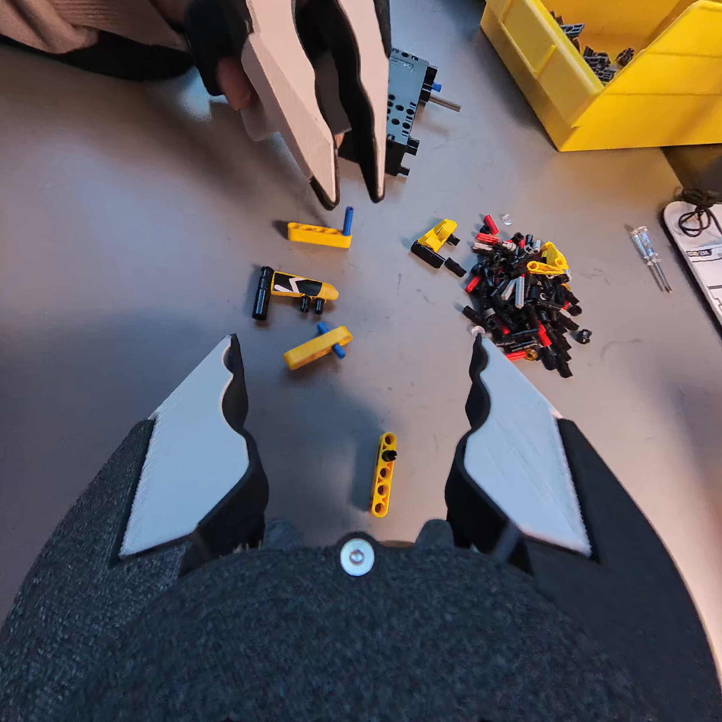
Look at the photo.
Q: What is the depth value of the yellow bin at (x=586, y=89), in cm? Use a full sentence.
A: The distance from the camera to the yellow bin at (x=586, y=89) is 22.8 cm.
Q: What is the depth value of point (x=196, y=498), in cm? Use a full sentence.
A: The distance from the camera to point (x=196, y=498) is 6.4 cm.
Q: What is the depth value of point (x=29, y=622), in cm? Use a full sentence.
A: The distance from the camera to point (x=29, y=622) is 4.7 cm.
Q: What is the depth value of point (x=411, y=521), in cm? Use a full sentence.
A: The distance from the camera to point (x=411, y=521) is 15.1 cm.
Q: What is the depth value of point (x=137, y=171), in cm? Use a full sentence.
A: The distance from the camera to point (x=137, y=171) is 18.9 cm.
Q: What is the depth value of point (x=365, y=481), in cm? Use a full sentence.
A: The distance from the camera to point (x=365, y=481) is 15.4 cm.
